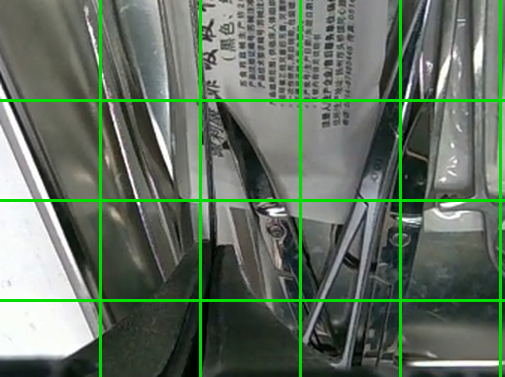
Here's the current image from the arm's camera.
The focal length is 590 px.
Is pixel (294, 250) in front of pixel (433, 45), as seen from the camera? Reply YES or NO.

NO.

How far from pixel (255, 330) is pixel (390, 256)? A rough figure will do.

About 92 mm.

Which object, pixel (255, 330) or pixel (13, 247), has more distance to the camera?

Pixel (13, 247).

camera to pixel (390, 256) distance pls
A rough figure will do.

About 172 mm.

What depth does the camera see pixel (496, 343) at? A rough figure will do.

About 190 mm.

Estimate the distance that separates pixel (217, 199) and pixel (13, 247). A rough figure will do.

About 84 mm.

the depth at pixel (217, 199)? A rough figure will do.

About 171 mm.

